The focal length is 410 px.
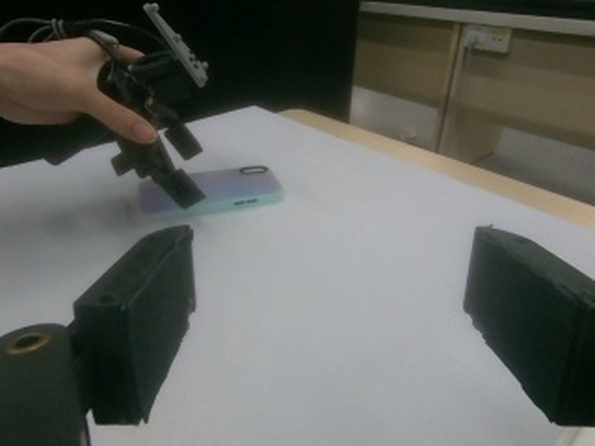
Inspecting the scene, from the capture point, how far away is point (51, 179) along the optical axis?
46.1 cm

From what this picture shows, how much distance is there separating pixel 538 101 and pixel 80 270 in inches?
63.67

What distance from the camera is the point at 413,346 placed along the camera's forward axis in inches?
10.09

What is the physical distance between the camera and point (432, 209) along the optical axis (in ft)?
1.343

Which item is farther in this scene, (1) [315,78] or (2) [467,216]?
(1) [315,78]

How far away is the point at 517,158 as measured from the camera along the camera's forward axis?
2.101 meters

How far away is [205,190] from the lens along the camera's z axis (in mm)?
432

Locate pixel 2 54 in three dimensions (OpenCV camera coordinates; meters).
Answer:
(-0.216, -0.123, 0.293)

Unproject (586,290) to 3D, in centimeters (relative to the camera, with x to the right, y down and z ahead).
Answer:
(5.0, 1.2, 7.0)

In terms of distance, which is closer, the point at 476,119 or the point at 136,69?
the point at 136,69

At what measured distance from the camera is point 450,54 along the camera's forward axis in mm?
1600

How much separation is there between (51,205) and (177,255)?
39.9 cm

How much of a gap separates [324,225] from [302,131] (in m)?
0.255

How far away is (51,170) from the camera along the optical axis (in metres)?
0.480

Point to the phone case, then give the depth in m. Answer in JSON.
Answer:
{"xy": [218, 196], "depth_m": 0.422}

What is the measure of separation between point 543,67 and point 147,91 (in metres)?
1.516

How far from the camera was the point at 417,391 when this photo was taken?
228 mm

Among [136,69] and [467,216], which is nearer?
[136,69]
